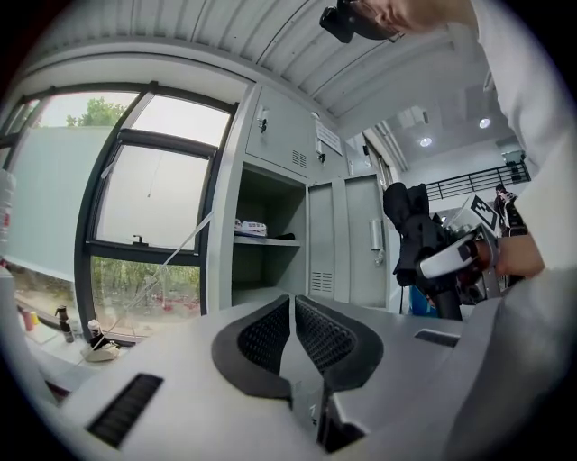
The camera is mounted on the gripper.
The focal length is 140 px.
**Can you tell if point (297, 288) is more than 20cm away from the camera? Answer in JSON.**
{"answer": true}

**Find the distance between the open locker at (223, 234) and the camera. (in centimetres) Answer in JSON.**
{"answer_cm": 30.2}

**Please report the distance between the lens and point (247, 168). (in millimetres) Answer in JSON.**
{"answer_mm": 374}

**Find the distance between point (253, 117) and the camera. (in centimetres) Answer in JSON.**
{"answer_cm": 38.5}

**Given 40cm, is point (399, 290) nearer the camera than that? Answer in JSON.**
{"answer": false}

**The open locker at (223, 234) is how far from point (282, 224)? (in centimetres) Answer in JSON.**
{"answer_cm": 34.0}

